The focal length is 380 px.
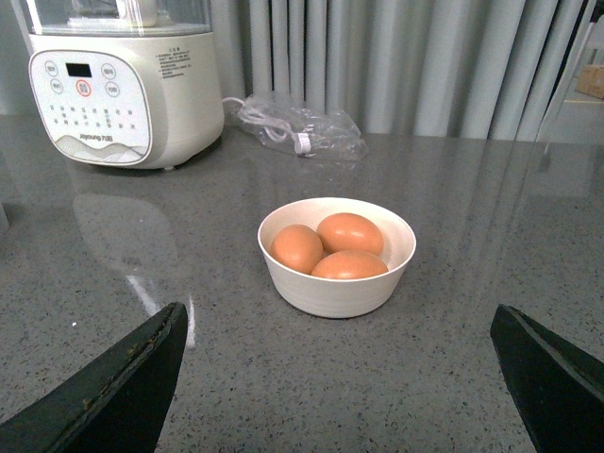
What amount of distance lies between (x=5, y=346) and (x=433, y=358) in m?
0.284

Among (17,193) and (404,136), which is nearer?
(17,193)

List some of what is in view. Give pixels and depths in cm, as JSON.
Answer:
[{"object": "white bowl", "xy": [335, 283], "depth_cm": 24.0}]

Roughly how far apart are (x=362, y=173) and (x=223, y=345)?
33.8cm

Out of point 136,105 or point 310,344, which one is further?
point 136,105

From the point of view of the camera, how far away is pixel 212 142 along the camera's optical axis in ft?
1.840

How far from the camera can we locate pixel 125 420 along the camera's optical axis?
0.073m

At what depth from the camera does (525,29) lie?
56.8 cm

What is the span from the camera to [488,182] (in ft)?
1.633

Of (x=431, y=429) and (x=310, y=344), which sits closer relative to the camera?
(x=431, y=429)

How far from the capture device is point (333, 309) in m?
0.261

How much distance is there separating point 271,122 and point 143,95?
24.6 cm

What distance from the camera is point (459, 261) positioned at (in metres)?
0.338

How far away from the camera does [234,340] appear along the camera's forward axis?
25.6 cm

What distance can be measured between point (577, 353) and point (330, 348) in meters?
0.184

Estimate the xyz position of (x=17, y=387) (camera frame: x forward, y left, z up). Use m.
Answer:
(0.223, 0.171, -0.094)

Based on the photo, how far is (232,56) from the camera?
2.116ft

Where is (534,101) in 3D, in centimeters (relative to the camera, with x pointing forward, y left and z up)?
(61.7, -38.5, 21.6)
